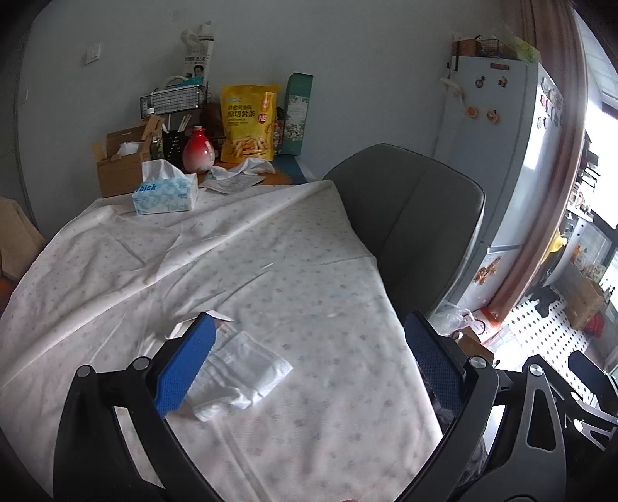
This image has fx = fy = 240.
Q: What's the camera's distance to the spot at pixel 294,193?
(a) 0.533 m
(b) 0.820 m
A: a
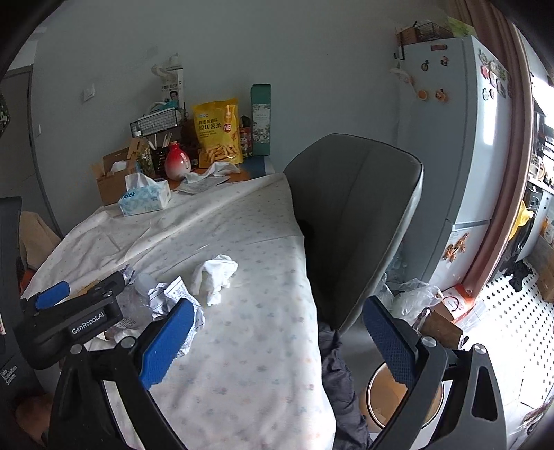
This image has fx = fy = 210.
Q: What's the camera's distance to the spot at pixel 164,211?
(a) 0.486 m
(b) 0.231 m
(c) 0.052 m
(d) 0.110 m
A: a
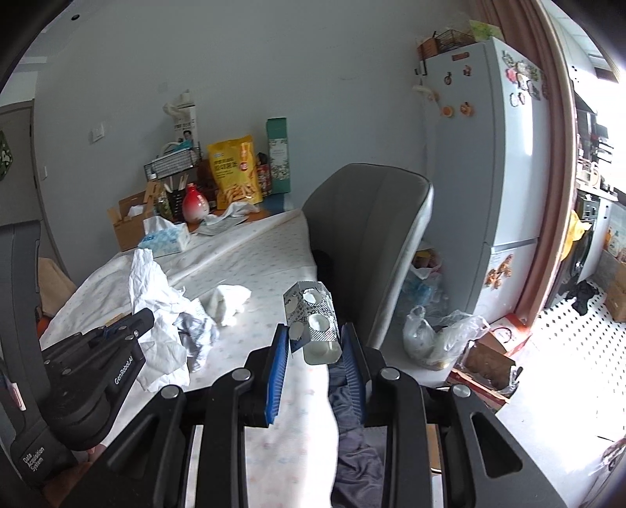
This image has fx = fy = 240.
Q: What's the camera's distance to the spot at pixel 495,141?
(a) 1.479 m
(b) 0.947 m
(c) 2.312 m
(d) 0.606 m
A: d
